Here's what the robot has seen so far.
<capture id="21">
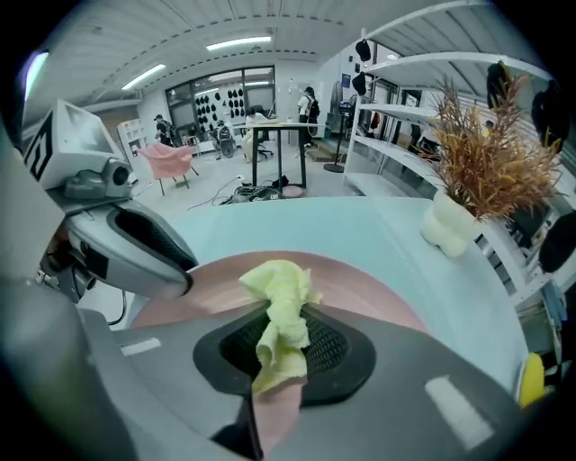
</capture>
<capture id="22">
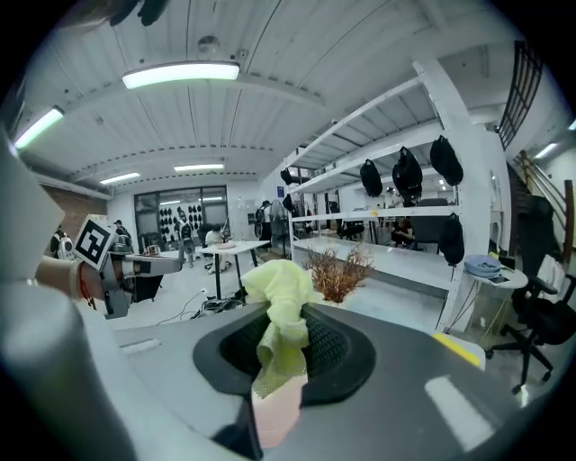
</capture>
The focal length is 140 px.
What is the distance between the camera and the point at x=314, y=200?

Roughly 625.2 centimeters from the viewpoint.

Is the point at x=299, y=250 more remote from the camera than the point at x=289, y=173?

yes

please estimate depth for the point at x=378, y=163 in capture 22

92.7 centimeters.

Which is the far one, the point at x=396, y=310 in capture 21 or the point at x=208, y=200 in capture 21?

The point at x=208, y=200 in capture 21.

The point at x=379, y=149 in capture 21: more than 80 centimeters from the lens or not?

yes

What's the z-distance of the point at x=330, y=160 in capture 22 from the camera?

186.7 centimeters from the camera.

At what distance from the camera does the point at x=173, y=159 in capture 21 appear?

It's roughly 153.7 centimeters from the lens.

